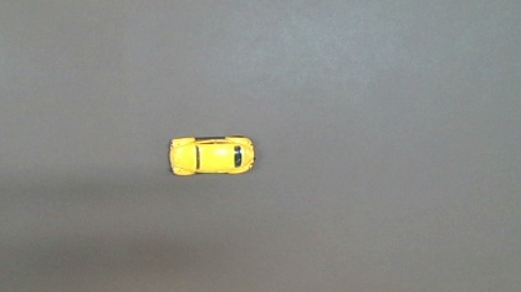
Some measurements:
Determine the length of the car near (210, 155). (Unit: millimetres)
~105 millimetres
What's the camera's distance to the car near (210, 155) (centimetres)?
~58 centimetres
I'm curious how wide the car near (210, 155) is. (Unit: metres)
~0.04 metres
